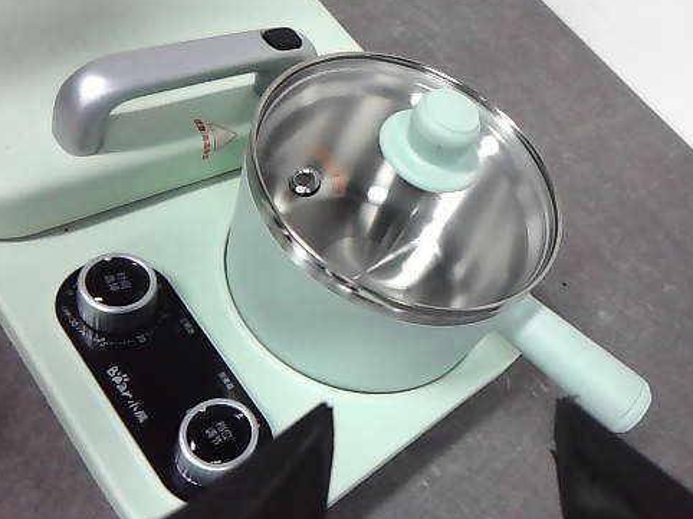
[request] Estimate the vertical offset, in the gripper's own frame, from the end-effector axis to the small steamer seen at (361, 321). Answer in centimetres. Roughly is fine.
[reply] 5 down
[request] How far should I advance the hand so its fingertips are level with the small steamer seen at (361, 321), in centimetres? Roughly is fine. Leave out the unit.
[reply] 15
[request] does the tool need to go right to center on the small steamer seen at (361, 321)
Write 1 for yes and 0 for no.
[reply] 0
